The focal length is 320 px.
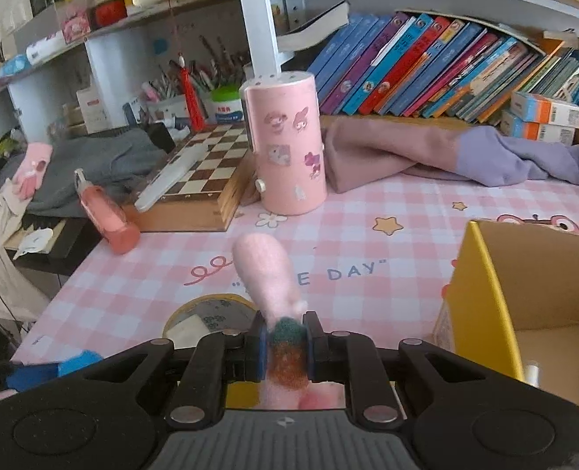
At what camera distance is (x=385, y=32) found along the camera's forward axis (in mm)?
455

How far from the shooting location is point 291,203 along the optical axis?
39.3 cm

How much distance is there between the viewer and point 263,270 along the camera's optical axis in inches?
5.63

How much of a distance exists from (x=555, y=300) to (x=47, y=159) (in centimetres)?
83.6

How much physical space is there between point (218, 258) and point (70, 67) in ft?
3.203

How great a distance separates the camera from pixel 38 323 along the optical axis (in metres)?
0.300

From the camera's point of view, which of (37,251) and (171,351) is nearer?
(171,351)

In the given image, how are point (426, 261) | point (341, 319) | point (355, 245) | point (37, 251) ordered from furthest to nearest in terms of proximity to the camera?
point (37, 251)
point (355, 245)
point (426, 261)
point (341, 319)

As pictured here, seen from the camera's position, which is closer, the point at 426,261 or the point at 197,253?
the point at 426,261

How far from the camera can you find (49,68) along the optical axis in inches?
29.23

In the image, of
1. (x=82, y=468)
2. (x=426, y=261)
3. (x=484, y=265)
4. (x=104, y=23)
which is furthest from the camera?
(x=104, y=23)

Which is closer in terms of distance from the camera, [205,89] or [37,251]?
[37,251]

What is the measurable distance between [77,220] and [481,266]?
0.513m

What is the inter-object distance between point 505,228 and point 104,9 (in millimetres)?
737

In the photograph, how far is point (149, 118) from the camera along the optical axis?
2.356 feet

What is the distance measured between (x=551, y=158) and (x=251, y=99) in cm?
47.1

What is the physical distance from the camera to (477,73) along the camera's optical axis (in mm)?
449

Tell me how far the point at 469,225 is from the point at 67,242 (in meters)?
0.492

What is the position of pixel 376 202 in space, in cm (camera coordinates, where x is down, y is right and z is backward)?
(-4.1, 11.0, -40.6)

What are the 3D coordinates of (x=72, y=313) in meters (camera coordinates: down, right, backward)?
(0.089, -0.248, -0.311)

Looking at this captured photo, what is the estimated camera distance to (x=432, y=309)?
0.269 m

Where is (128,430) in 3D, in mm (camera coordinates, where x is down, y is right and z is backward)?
(35, -29, -47)

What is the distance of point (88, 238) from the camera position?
42.2cm
